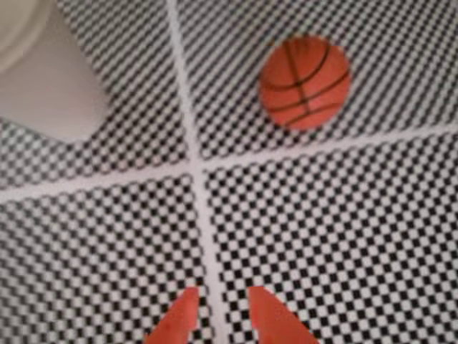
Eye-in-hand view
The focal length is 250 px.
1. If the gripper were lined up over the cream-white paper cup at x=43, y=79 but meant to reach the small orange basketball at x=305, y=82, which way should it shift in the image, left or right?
right
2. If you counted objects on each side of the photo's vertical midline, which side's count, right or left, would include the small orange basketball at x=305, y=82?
right
